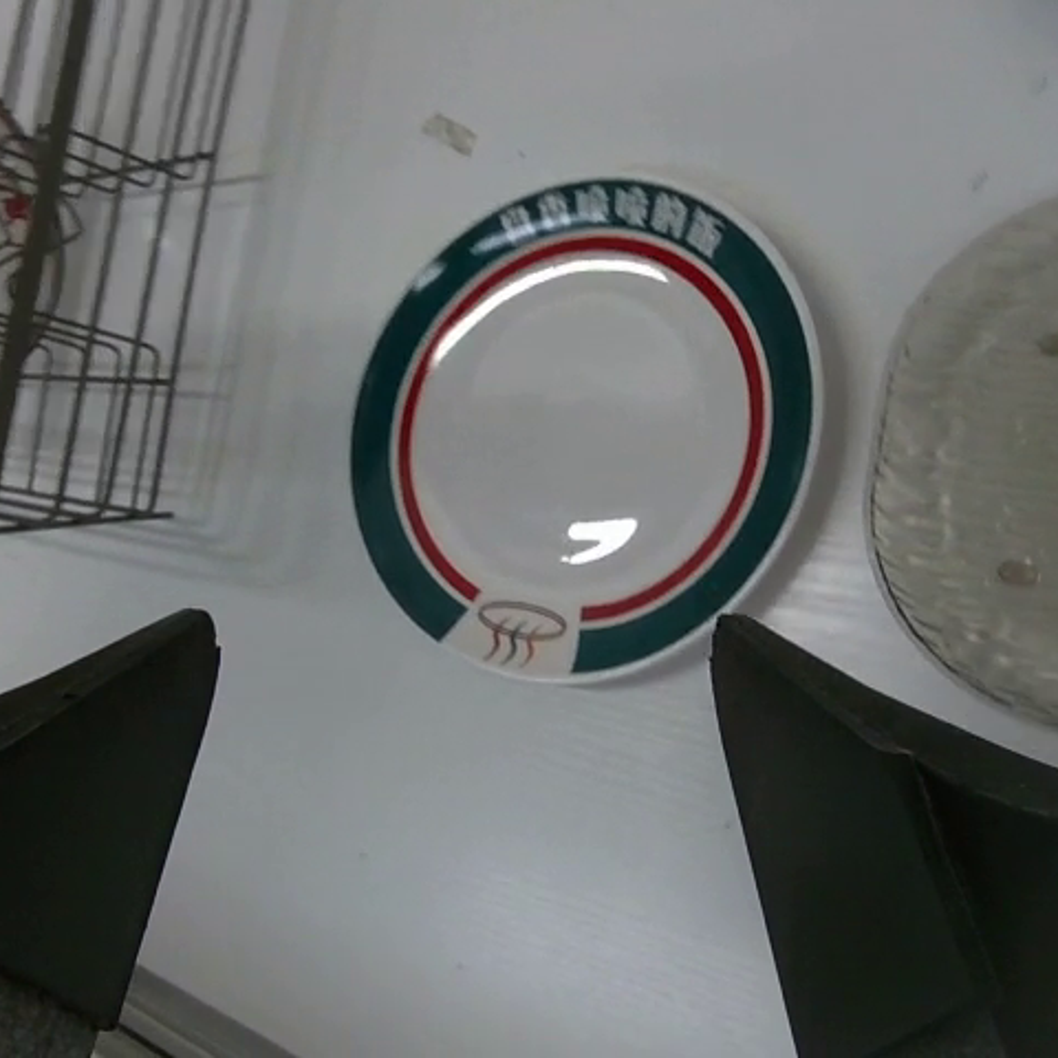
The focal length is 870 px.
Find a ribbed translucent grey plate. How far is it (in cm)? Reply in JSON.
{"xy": [1026, 486], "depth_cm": 23.8}
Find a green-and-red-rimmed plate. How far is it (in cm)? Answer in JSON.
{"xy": [589, 406], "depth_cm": 31.2}
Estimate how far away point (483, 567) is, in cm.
32.6
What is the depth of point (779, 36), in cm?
29.3
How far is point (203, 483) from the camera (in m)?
0.412
